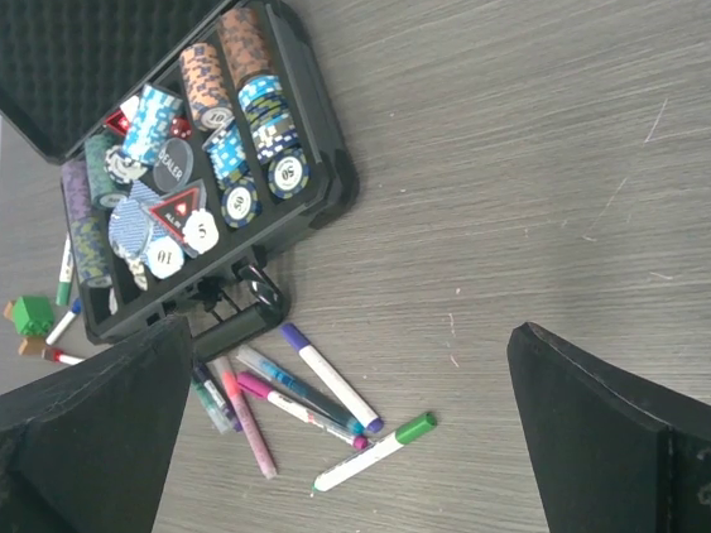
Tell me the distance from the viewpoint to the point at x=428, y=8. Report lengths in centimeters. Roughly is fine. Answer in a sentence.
It's 43cm away.

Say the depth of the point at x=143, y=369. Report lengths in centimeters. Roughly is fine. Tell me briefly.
Depth: 12cm.

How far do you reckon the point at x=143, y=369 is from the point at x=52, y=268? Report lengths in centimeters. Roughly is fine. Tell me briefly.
About 69cm apart.

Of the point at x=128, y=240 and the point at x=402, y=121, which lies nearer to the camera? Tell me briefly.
The point at x=402, y=121, it seems.

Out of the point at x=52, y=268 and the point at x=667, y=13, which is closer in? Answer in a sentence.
The point at x=667, y=13 is closer to the camera.

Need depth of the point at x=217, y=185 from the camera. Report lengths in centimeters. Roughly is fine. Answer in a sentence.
I'd say 47cm.

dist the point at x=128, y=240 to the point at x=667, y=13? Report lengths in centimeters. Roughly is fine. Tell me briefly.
roughly 47cm

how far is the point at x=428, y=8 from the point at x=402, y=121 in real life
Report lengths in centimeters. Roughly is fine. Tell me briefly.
Looks like 9cm.

